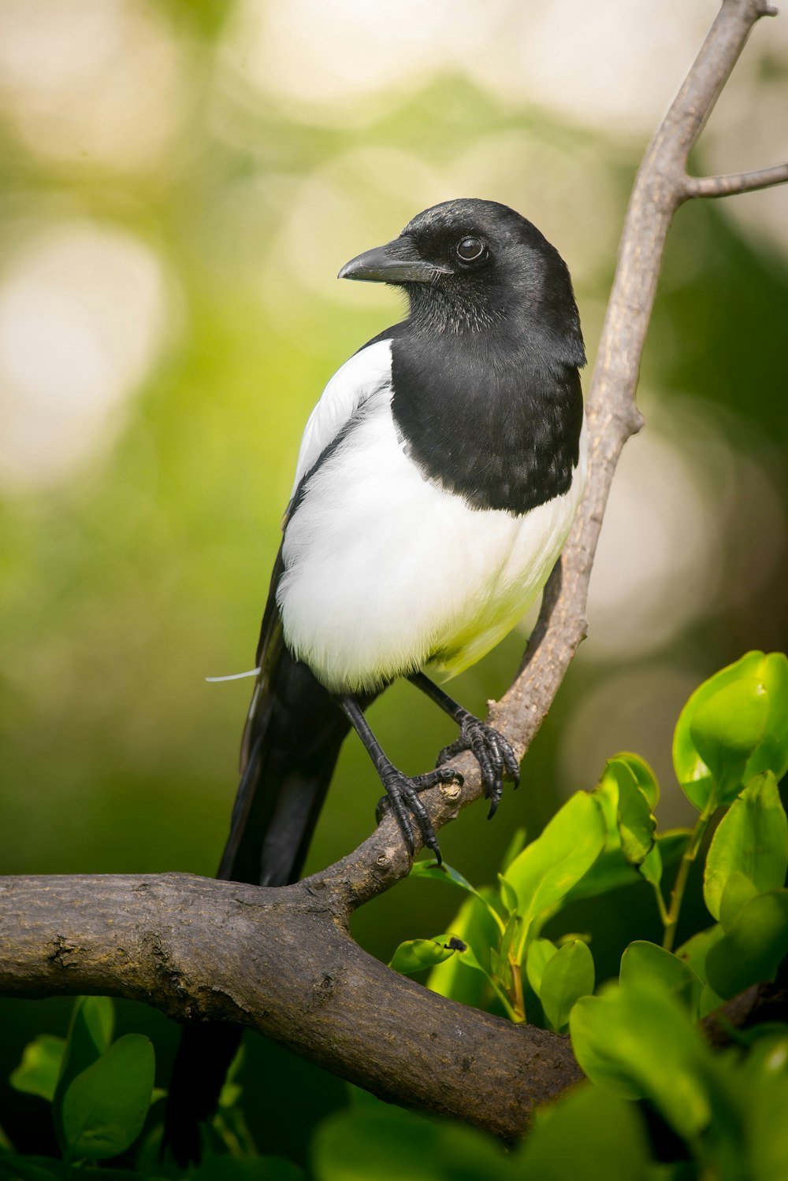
<question>How wide must the gripper open to fit around the black and white bird?</question>
<answer>0.088 metres.</answer>
